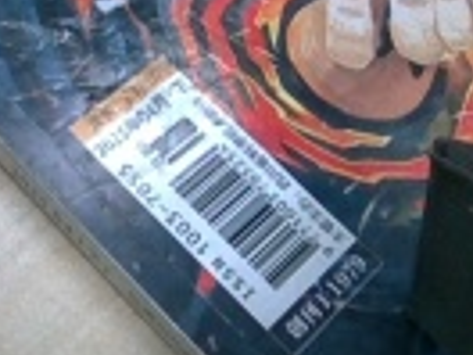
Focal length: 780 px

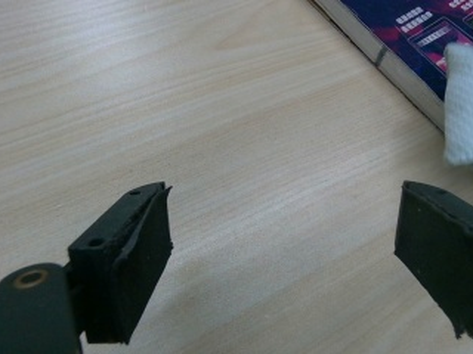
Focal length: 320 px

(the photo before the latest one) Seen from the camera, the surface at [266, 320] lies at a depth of 4.8 inches.
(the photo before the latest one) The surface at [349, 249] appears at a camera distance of 5.0 inches.
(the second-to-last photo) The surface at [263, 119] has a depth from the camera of 5.4 inches.
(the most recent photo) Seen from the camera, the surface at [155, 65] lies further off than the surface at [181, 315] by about 2.4 inches.
